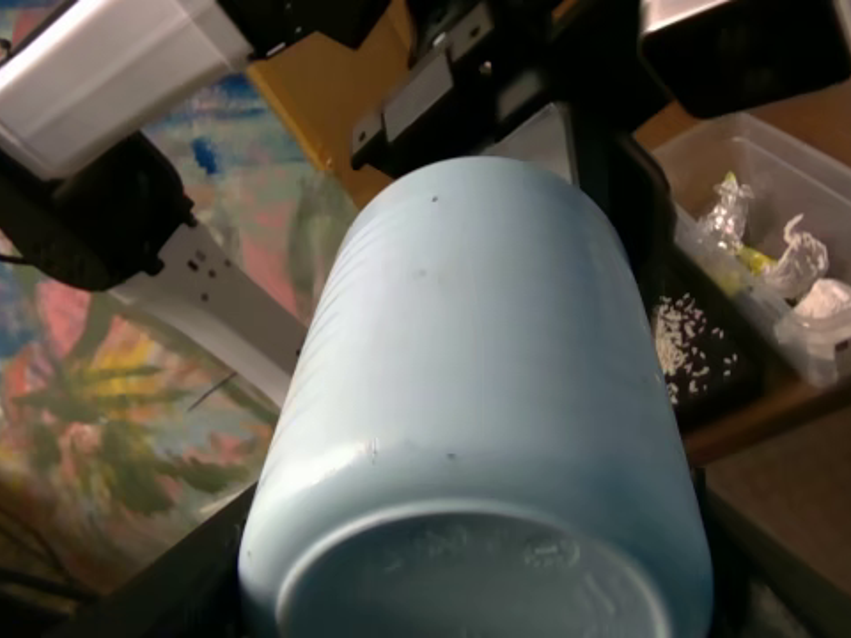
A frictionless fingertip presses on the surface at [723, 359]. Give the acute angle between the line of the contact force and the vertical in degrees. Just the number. 0
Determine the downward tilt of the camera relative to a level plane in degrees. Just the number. 34
